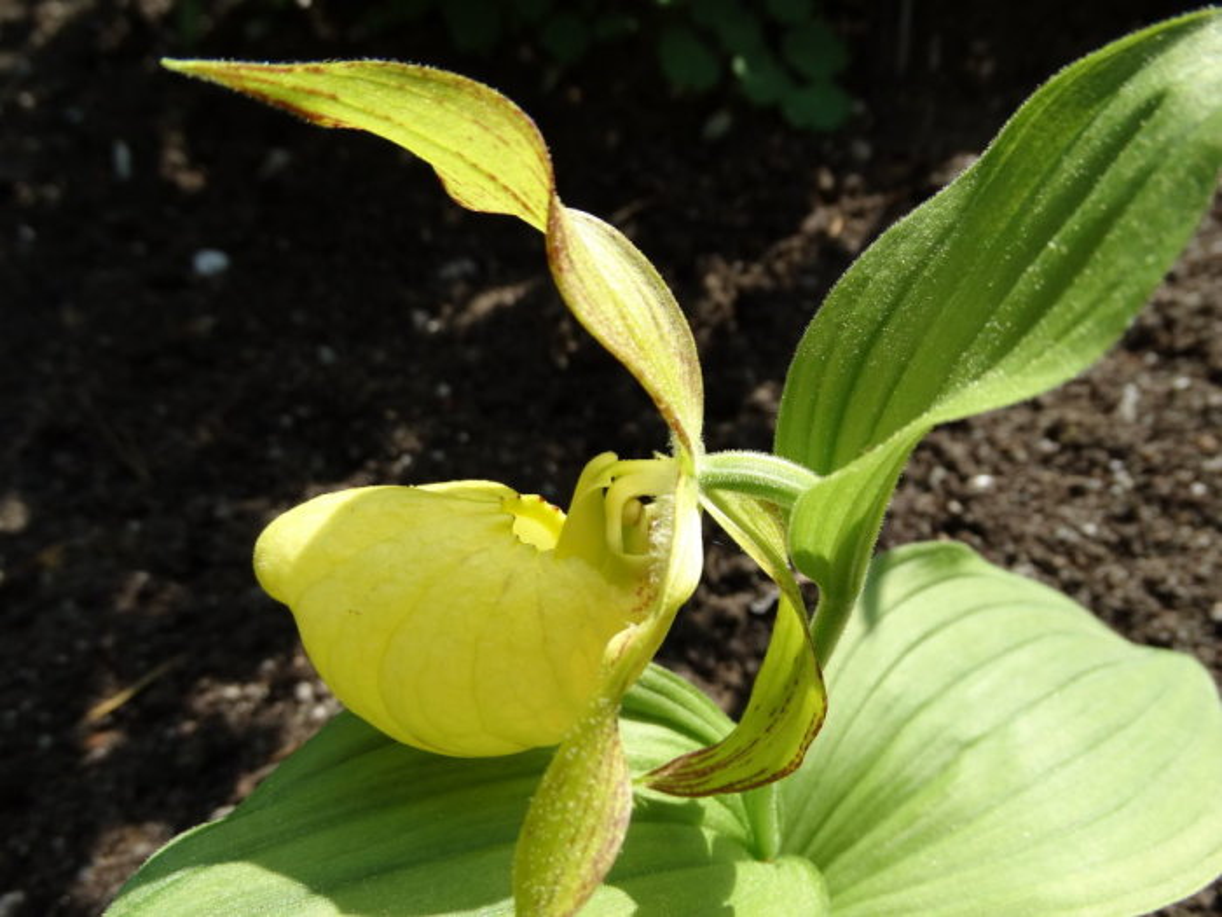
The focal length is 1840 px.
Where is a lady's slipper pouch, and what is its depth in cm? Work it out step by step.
Position in the image: (468, 599)
Edge pixels: (297, 624), (657, 575)
Apparent size = sqrt((657 - 297)^2 + (624 - 575)^2) = 363 px
Physical size ≈ 4.1 cm
Depth = focal length * physical size / apparent size = 1840 * 4.1 / 363 = 20.8 cm
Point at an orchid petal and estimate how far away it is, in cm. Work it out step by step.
Position in the image: (508, 186)
Edge pixels: (168, 60), (702, 390)
Apparent size = sqrt((702 - 168)^2 + (390 - 60)^2) = 628 px
Physical size ≈ 6.4 cm
Depth = focal length * physical size / apparent size = 1840 * 6.4 / 628 = 18.8 cm
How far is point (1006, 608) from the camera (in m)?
0.28
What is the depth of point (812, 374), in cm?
22.0
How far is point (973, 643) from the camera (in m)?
0.27
